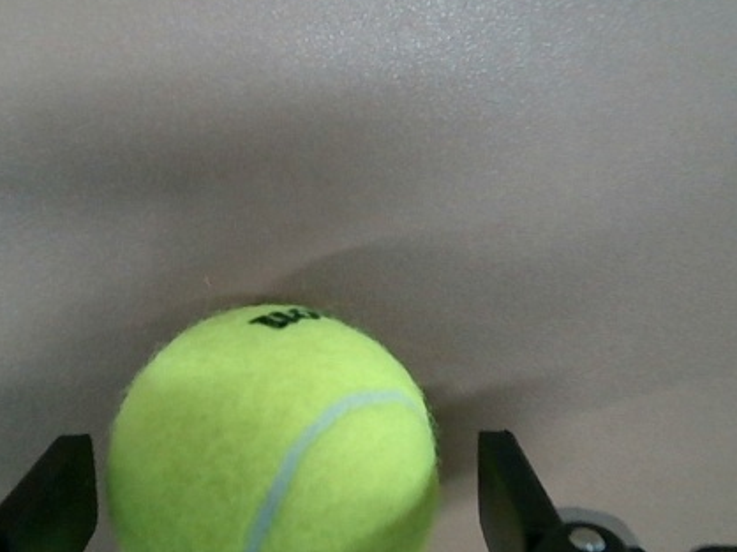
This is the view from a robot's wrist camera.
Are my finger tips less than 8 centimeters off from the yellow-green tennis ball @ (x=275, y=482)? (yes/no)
yes
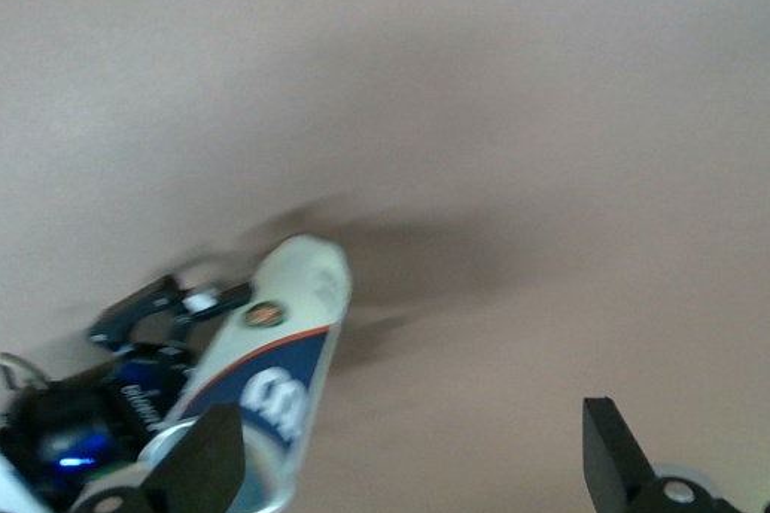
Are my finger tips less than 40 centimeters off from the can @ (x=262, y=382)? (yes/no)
yes
